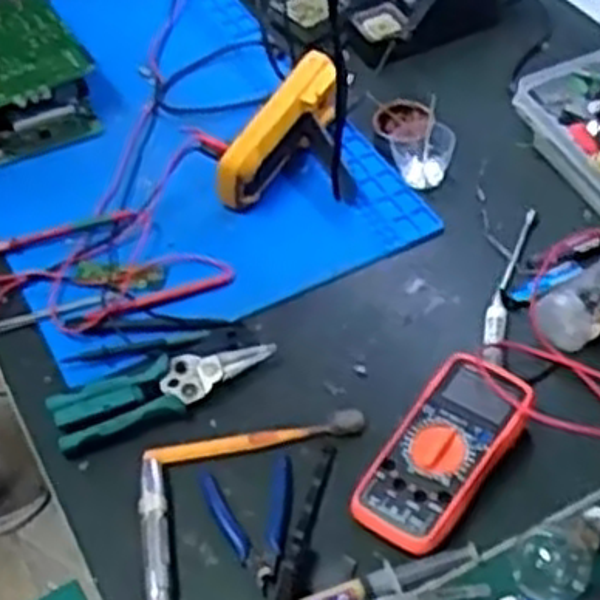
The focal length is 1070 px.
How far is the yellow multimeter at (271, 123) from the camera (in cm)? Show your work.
Edge pixels: (335, 66), (222, 204)
Physical size ≈ 18.5 cm
Size in the image = √((335 - 222)² + (204 - 66)²) = 178 px
Distance from the camera = focal length × physical size / size in the image = 1070 × 18.5 / 178 = 111.2 cm
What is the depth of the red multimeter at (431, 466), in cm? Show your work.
Edge pixels: (505, 368), (384, 540)
Physical size ≈ 17.0 cm
Size in the image = √((505 - 384)² + (540 - 368)²) = 210 px
Distance from the camera = focal length × physical size / size in the image = 1070 × 17.0 / 210 = 86.6 cm
